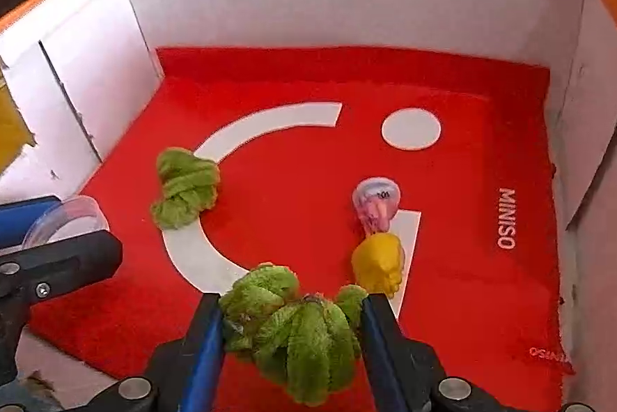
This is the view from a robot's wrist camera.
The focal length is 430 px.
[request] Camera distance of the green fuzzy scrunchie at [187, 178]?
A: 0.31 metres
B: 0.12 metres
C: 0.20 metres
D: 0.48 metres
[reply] C: 0.20 metres
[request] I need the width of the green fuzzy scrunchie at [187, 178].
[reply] 0.03 metres.
